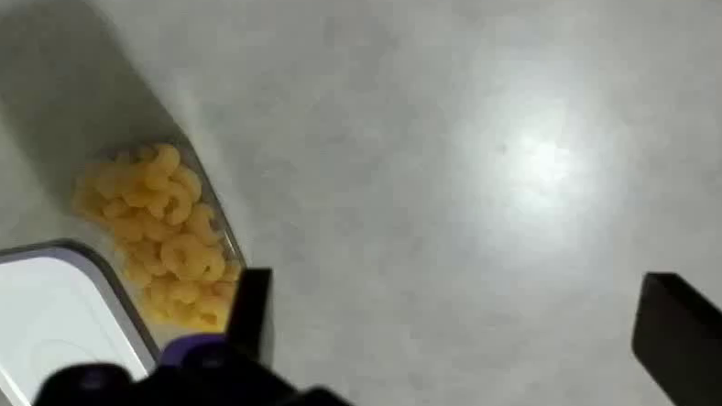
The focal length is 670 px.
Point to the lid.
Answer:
(46,315)

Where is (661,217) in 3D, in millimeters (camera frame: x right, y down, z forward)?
(199, 10, 455)

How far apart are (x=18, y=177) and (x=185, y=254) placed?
0.16m

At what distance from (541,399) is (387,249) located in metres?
0.19

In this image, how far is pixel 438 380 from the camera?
0.57 m

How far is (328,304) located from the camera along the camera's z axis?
544 mm

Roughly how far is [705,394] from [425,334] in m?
0.42

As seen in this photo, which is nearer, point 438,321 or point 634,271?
point 634,271

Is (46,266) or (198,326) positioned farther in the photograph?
(198,326)

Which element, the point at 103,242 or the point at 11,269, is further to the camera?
the point at 103,242

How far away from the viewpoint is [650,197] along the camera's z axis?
17.67 inches

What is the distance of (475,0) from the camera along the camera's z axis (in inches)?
15.62

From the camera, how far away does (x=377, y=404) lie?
59.7 centimetres

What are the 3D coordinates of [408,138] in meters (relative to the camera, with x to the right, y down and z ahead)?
(0.031, -0.043, 0.453)

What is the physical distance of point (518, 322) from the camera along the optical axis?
0.52 m

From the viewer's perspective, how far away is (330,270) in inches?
20.69

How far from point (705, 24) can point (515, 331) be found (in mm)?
257

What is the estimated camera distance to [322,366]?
583 millimetres
